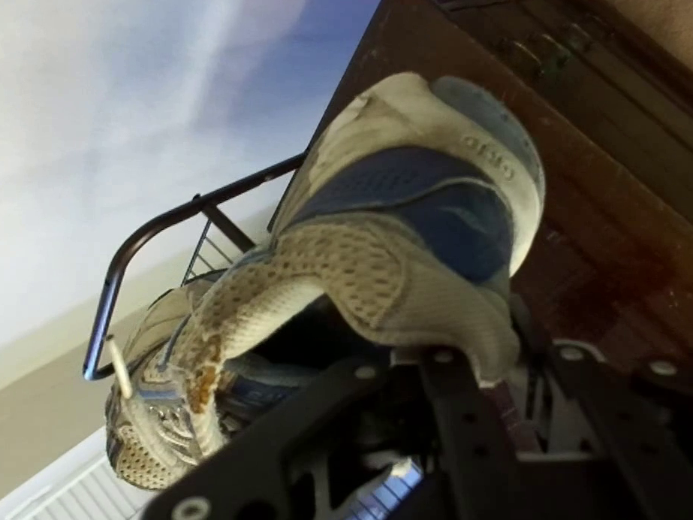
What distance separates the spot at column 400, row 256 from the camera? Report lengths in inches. 5.1 inches
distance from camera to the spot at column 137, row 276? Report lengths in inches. 55.5 inches
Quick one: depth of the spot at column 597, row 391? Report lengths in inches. 4.1 inches
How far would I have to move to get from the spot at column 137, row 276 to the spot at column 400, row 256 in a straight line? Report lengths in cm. 138.6 centimeters
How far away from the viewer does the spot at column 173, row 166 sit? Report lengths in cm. 117.5 centimeters
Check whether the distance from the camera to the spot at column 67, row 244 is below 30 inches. no
